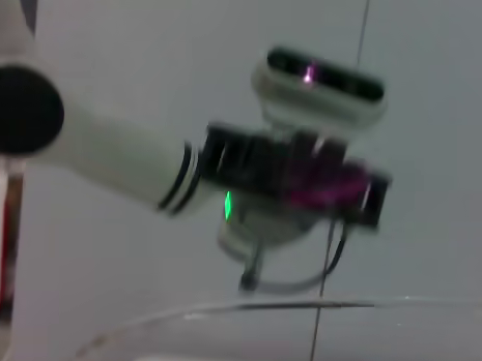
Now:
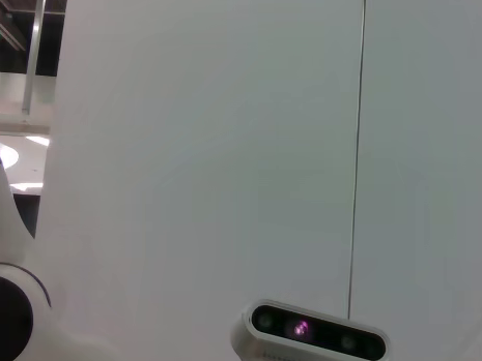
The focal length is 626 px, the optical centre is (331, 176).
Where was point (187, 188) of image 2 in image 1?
out of view
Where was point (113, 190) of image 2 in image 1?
out of view
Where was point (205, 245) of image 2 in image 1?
[213, 29]
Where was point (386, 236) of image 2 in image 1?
[394, 38]
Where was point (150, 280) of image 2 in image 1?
[158, 59]
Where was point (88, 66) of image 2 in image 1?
out of view
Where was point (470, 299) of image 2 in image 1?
[467, 106]
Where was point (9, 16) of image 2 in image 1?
out of view
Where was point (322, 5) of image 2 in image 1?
out of view
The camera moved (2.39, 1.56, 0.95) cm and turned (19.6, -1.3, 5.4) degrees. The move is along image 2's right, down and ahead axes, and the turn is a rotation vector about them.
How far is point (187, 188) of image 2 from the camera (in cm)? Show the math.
In image 1: out of view, so can't triangulate
Estimated depth ≈ 75.9 cm
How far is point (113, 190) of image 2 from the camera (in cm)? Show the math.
In image 1: out of view, so can't triangulate
Estimated depth ≈ 75.2 cm
